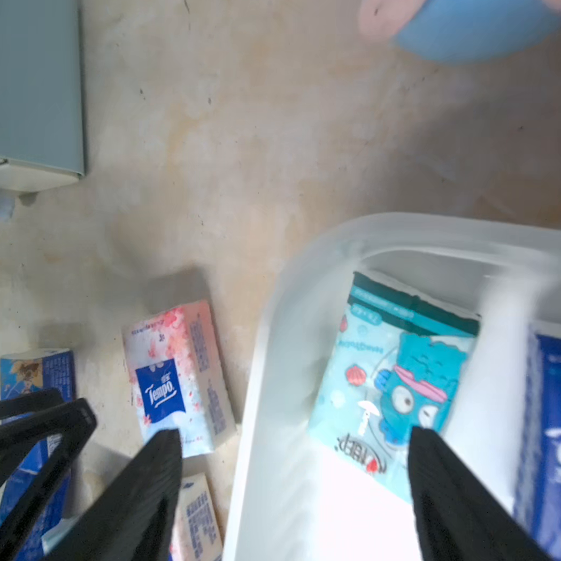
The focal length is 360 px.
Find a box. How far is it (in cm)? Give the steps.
Pixel: (173, 362)
Endpoints: (132, 392), (222, 373)
Apparent span = √((222 − 132)² + (392 − 373)²) = 92 px
Real span ≈ 5.3 cm
Depth = focal length × real span / apparent span = 360 × 5.3 / 92 = 20.7 cm
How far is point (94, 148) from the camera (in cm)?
26.4
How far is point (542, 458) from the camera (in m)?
0.121
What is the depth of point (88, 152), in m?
0.267
